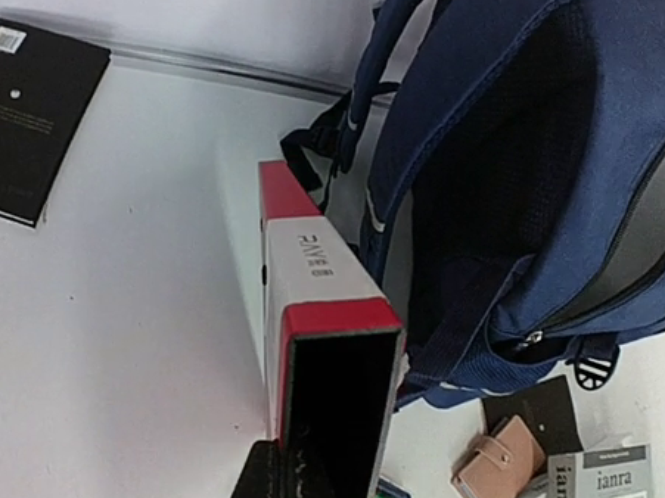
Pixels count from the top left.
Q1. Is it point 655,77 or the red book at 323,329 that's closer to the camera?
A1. The red book at 323,329.

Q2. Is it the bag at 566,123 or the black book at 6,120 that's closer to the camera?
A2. The bag.

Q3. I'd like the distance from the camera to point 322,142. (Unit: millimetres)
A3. 541 mm.

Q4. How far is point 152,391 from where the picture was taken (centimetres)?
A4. 40.1 cm.

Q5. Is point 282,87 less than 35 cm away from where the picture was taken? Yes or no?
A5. No.

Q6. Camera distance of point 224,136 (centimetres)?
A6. 52.3 cm.

